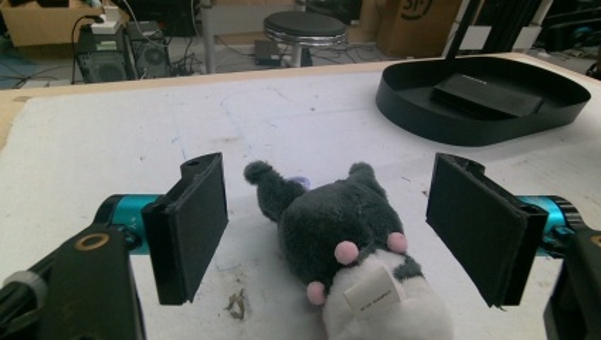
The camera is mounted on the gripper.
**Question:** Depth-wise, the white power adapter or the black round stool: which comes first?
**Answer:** black round stool

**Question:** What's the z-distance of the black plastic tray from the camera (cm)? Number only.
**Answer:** 40.8

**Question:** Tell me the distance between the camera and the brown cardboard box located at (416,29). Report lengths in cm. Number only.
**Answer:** 236.6

